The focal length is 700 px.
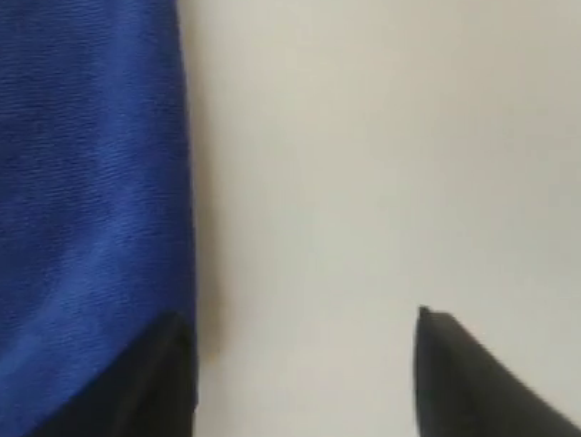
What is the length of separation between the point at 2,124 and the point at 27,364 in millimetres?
65

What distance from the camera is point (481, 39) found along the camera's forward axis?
23.2cm

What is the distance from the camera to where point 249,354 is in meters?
0.21

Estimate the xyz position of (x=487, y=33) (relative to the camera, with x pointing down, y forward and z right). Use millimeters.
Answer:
(-62, 232, 66)

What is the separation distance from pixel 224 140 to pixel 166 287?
4.9 cm

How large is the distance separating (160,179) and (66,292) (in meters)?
0.04

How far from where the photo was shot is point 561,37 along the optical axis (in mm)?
236

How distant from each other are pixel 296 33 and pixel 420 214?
0.229 ft

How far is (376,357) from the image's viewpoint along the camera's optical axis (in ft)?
0.71

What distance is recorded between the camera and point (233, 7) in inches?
8.54

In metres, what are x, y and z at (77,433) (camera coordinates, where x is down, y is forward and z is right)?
(0.024, 0.082, -0.024)

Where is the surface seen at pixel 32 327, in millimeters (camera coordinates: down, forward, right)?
(29, 189, -68)

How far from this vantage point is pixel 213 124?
0.695 feet

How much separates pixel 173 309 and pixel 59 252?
3.5cm

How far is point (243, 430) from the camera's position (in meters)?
0.21

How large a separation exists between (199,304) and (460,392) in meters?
0.11

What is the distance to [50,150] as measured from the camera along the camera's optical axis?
0.20 m

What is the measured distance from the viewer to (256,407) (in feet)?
0.69
